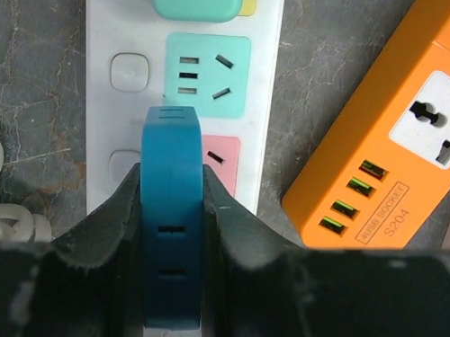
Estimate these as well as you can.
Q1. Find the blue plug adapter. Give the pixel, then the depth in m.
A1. column 171, row 162, 0.103 meters

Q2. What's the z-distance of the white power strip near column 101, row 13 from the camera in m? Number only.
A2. 0.152

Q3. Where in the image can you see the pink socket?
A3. column 224, row 162

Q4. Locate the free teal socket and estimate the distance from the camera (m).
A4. column 208, row 75, 0.159 meters

